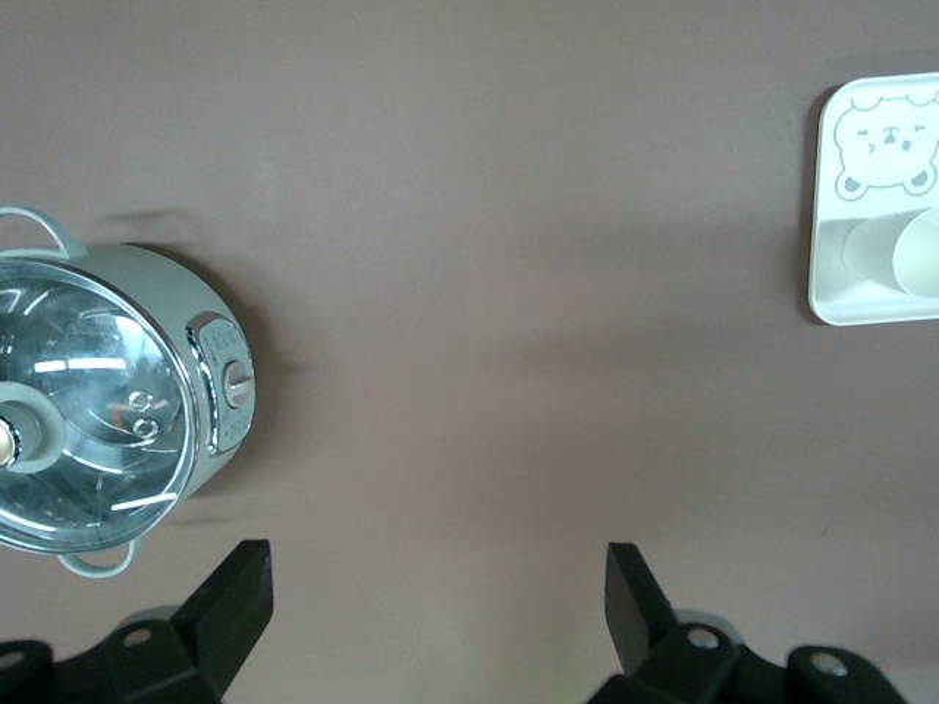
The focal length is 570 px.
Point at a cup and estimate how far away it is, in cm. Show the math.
Position in the image: (917, 253)
Opposite edges: (890, 214), (890, 288)
Size in pixels = 288 - 214 = 74 px
Actual size ~ 6.5 cm
Depth = focal length * actual size / size in pixels = 570 * 6.5 / 74 = 50.1 cm
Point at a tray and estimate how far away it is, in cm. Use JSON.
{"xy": [876, 145], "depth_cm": 51.5}
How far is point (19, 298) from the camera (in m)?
0.459
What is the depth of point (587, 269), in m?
0.546
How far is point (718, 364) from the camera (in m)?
0.569
